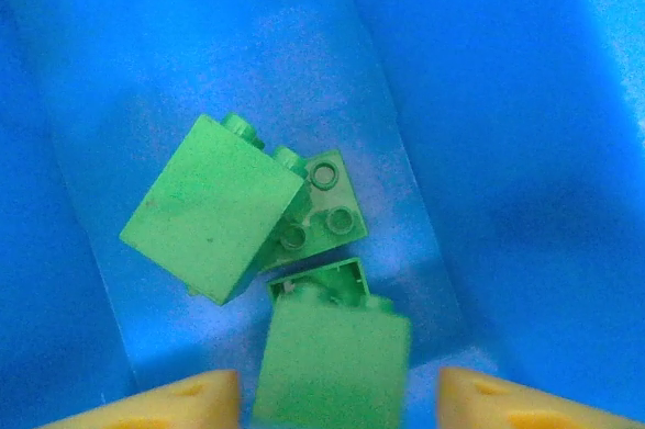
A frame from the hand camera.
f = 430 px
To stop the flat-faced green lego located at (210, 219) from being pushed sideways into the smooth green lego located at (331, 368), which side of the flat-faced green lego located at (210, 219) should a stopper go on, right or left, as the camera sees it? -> Right.
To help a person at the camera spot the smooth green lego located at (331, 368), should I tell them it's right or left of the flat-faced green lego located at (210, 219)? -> Right.
